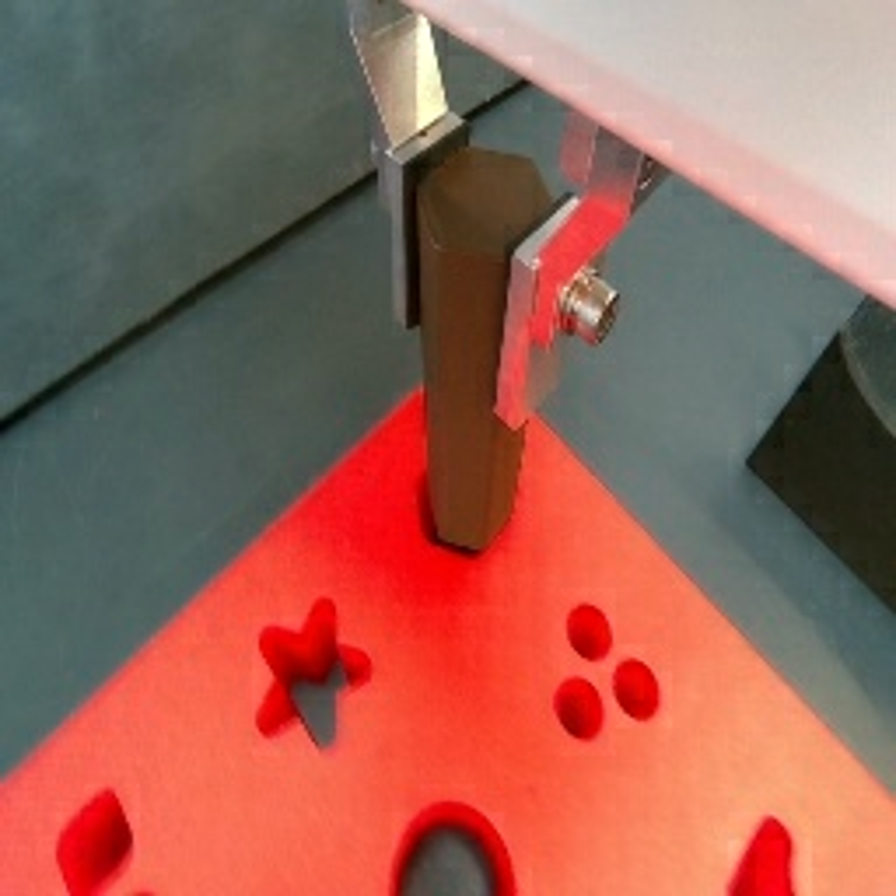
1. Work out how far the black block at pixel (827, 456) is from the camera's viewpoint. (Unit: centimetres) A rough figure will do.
The black block at pixel (827, 456) is at a depth of 24cm.
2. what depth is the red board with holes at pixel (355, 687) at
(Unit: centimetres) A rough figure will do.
The red board with holes at pixel (355, 687) has a depth from the camera of 18cm.
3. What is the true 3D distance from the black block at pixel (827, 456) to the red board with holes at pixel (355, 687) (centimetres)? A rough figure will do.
The distance separating the black block at pixel (827, 456) and the red board with holes at pixel (355, 687) is roughly 21cm.
